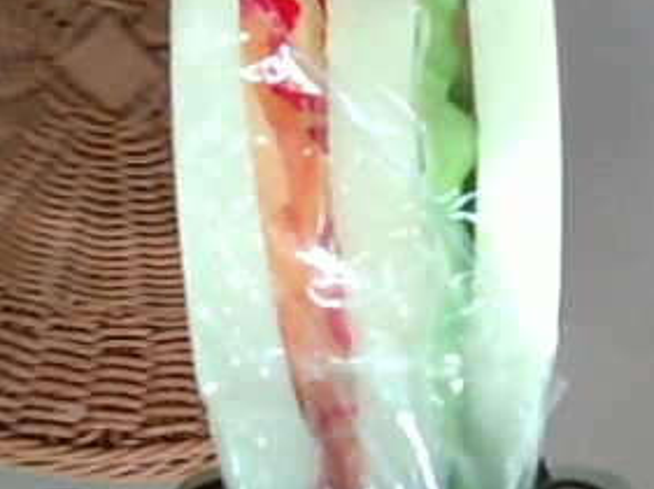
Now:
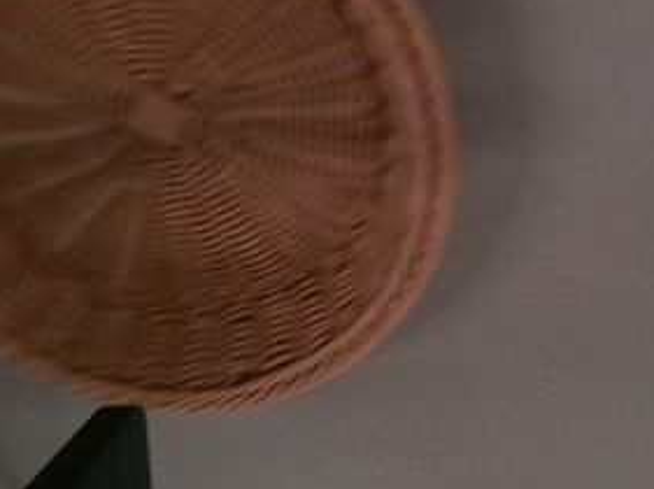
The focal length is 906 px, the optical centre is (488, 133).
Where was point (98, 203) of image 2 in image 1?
out of view
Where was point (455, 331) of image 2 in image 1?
hidden
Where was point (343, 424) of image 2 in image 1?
out of view
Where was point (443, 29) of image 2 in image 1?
hidden
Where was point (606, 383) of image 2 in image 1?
out of view
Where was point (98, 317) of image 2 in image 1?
out of view
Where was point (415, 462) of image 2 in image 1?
out of view
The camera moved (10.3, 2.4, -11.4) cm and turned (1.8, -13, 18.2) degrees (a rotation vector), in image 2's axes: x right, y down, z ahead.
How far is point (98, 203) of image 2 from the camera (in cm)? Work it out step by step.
In image 1: out of view, so can't triangulate
Depth ≈ 46.2 cm
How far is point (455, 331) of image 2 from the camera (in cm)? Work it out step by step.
In image 1: hidden, so can't triangulate
Depth ≈ 49.5 cm
